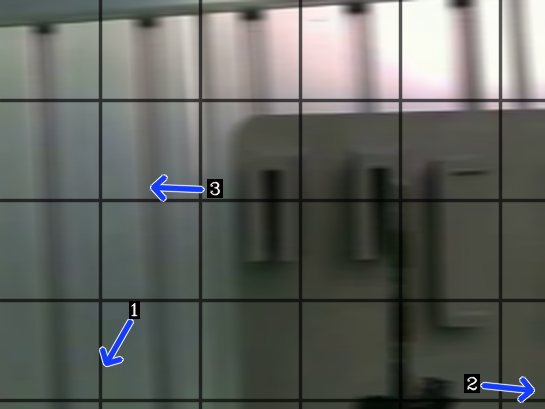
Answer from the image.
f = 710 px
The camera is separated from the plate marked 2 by 25.6 cm.
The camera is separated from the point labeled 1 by 27.9 cm.
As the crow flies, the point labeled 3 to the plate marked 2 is 15.7 cm.
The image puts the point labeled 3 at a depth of 27.2 cm.
